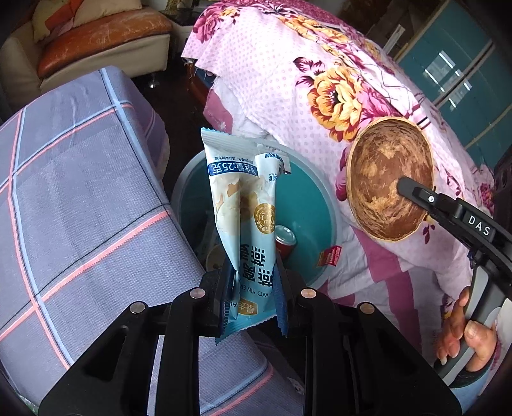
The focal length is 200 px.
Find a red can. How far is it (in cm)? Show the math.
Position in the image: (285, 238)
Endpoints: (285, 227), (286, 259)
Size in the image = √((286 - 285)² + (259 - 227)²) = 32 px
Real size ≈ 6.2 cm
Distance = focal length · real size / size in the image = 200 · 6.2 / 32 = 38.8 cm
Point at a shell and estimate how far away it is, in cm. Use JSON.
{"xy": [390, 179], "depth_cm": 15.3}
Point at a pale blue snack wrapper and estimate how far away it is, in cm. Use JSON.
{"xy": [243, 211], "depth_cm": 10.7}
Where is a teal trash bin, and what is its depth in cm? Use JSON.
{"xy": [307, 205], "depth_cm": 33.1}
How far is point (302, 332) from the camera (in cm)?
6.4
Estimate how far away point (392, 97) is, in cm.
25.6
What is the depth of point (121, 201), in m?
0.14
